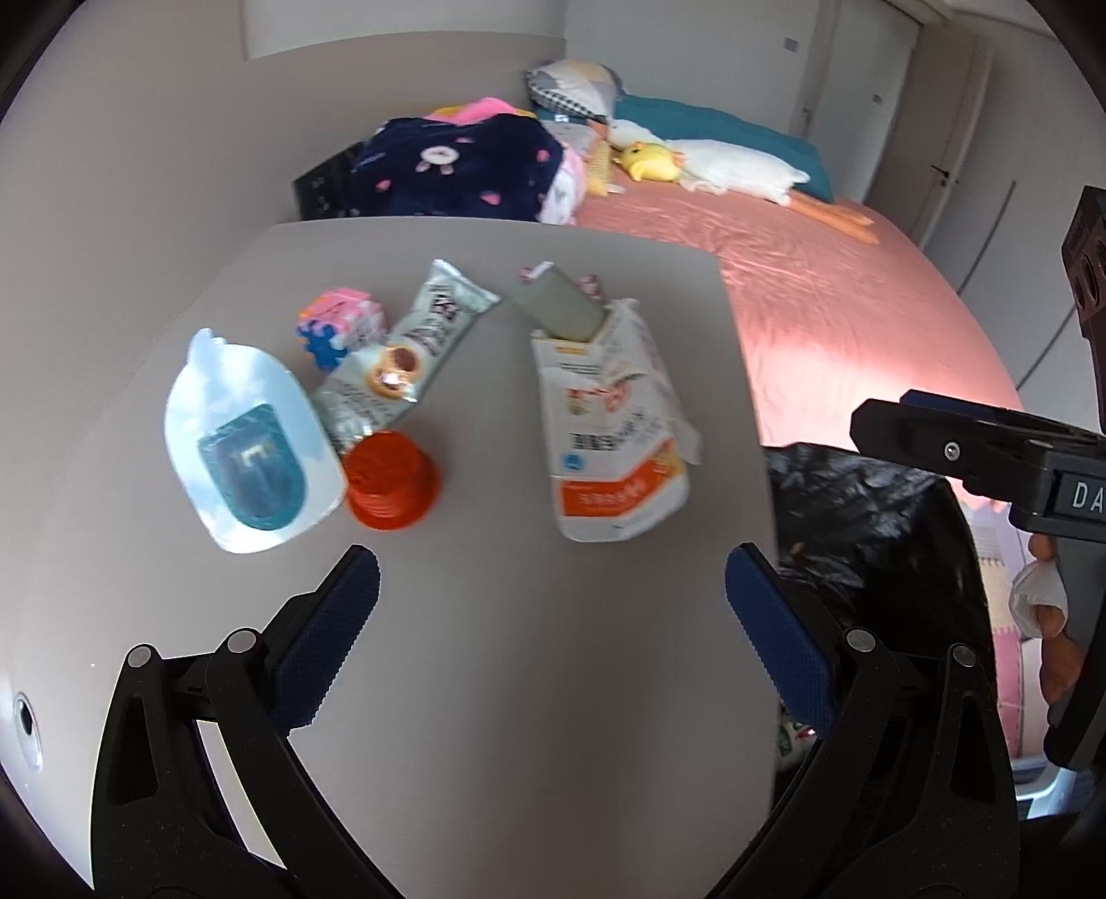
- the torn white-and-orange carton camera depth: 208 millimeters.
- the torn white-and-orange carton span across: 66 millimeters.
- farther from camera (the red ridged cap vs the silver snack wrapper): The silver snack wrapper.
- camera range to the pink-and-blue puzzle cube: 211 millimeters.
- estimated depth of the grey table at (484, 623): 165 millimeters.
